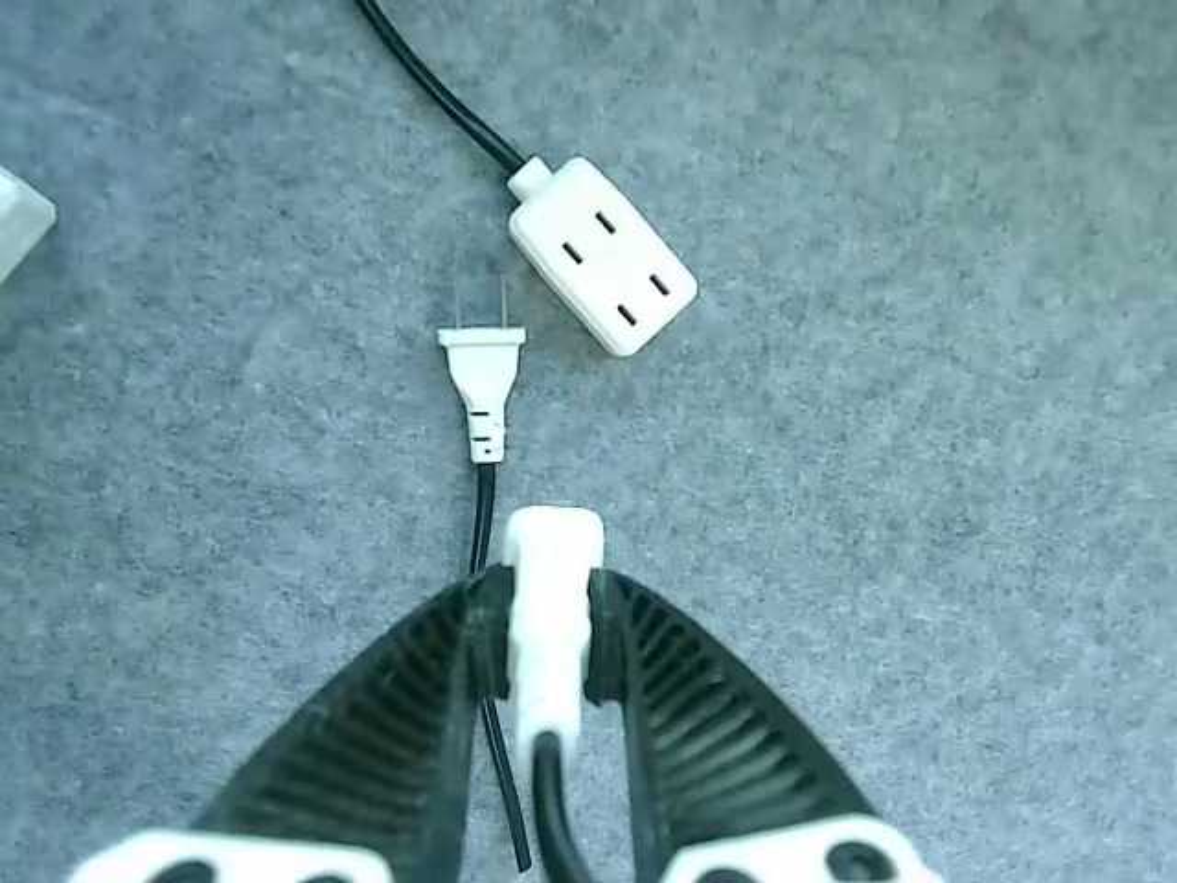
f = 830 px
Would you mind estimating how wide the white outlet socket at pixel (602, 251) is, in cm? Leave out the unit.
3.1
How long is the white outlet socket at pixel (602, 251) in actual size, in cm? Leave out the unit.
5.8
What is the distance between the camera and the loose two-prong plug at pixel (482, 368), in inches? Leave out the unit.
9.1
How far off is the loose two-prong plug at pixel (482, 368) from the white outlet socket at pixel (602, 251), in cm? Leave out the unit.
4.6
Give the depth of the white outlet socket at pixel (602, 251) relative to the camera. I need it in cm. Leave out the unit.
22.2
